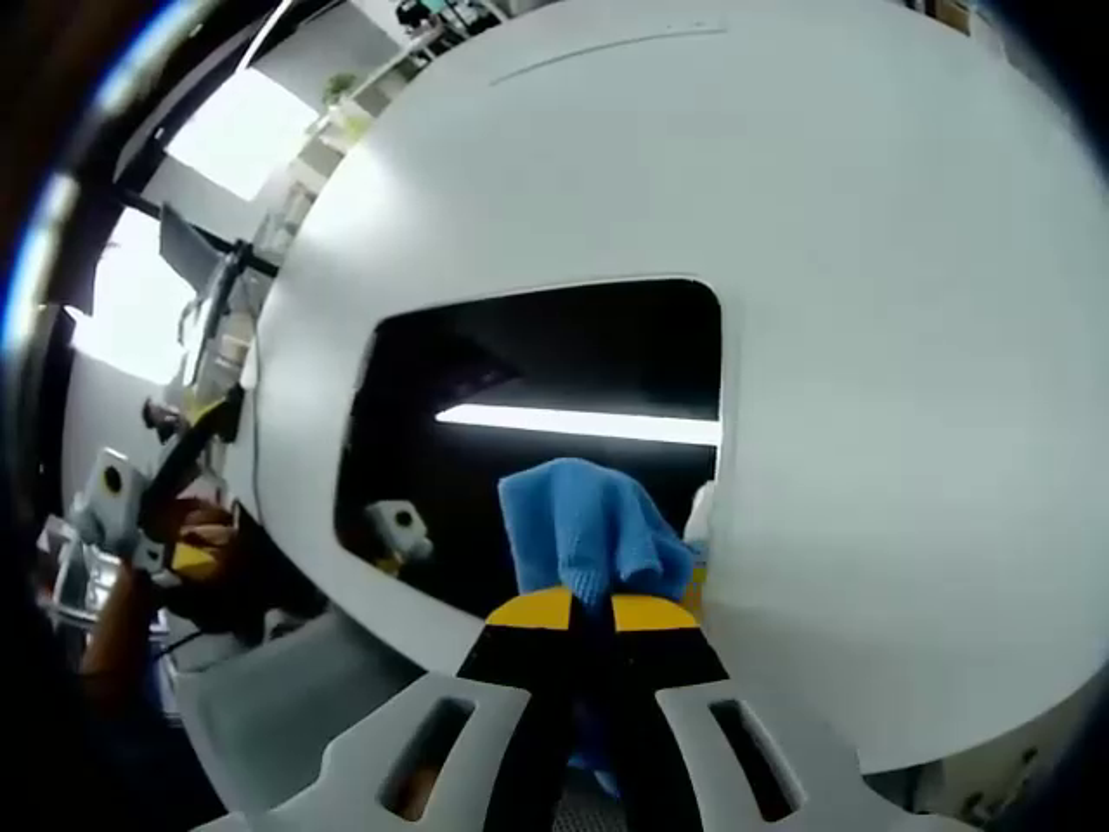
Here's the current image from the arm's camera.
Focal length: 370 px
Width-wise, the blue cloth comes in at 5.2 centimetres.
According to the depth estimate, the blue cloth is 10.6 centimetres from the camera.
